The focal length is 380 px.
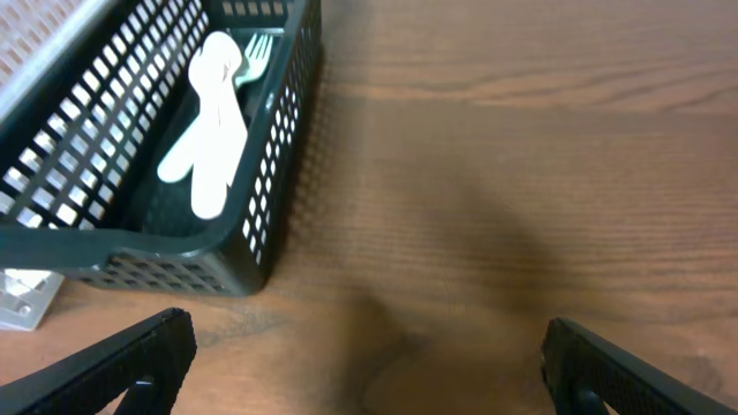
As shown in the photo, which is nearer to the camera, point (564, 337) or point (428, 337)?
point (564, 337)

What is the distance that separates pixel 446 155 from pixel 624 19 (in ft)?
0.827

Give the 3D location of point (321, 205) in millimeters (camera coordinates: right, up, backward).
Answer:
(-29, 0, -245)

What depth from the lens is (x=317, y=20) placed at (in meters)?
0.303

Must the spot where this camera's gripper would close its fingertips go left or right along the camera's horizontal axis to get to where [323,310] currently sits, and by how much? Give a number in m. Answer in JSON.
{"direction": "left", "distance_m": 0.023}

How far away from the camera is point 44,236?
0.132 m

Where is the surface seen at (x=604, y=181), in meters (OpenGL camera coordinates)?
(0.159, 0.016, -0.247)

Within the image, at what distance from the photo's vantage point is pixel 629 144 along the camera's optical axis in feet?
0.866

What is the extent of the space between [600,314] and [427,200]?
0.376 feet

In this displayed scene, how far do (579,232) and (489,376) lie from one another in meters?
0.106

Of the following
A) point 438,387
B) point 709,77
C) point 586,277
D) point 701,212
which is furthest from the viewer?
point 709,77

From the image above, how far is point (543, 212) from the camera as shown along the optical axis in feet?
0.770

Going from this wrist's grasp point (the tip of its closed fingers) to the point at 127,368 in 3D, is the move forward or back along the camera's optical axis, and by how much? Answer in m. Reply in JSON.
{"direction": "back", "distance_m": 0.022}

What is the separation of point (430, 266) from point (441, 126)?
0.116 meters

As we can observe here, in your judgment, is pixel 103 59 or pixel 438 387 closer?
pixel 438 387

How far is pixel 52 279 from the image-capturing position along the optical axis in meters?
0.216

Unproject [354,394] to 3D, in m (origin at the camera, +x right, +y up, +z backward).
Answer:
(-0.005, -0.092, -0.181)

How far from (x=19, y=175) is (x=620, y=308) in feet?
1.023

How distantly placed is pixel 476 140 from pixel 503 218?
6.8 centimetres

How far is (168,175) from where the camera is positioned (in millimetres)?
257

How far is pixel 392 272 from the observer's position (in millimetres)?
217

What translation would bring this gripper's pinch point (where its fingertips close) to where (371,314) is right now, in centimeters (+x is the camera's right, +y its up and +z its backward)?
(0.4, -2.4, -10.9)

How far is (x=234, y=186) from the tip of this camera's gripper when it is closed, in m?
0.087

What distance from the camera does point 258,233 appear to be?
0.621 feet

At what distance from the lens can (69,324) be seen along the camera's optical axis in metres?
0.207

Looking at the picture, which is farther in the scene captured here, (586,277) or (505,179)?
(505,179)

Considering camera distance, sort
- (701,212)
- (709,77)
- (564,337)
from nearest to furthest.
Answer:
(564,337) < (701,212) < (709,77)
